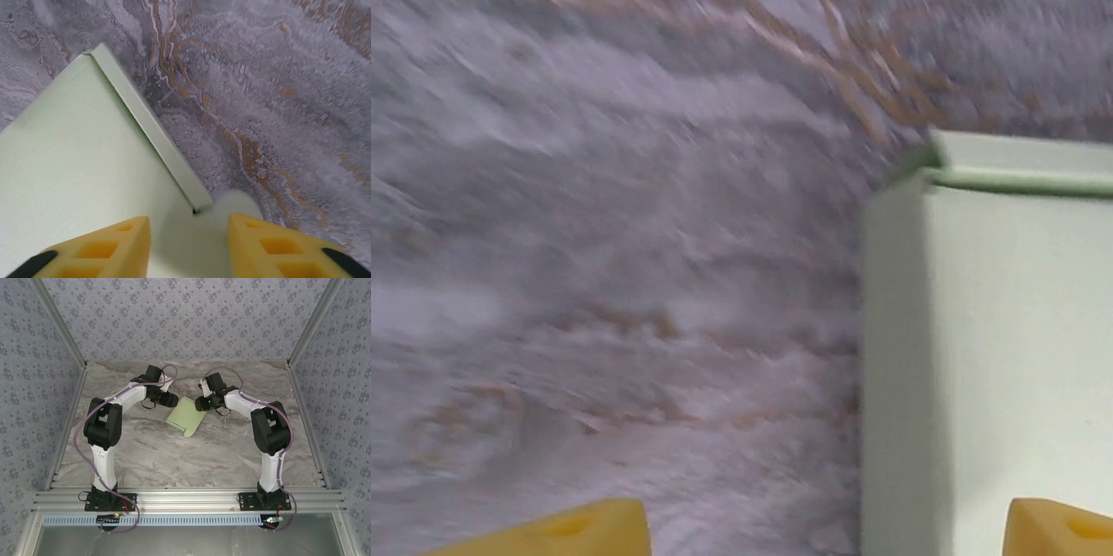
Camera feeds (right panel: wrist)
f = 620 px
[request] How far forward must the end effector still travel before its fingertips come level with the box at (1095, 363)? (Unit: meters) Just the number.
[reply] 0.034
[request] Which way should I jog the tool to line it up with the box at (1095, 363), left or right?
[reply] right
